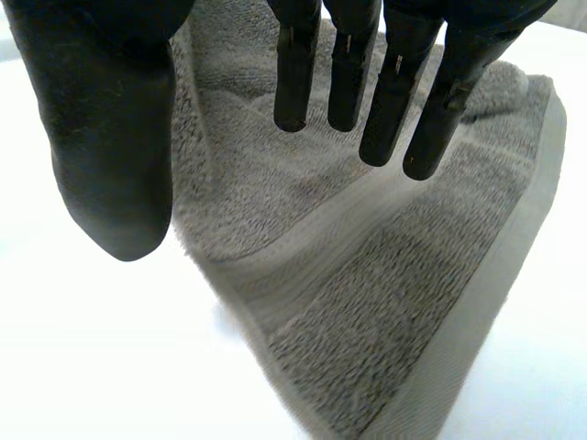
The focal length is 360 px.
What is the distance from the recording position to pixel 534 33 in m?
0.55

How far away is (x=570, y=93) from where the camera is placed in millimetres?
376

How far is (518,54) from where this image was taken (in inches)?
18.55
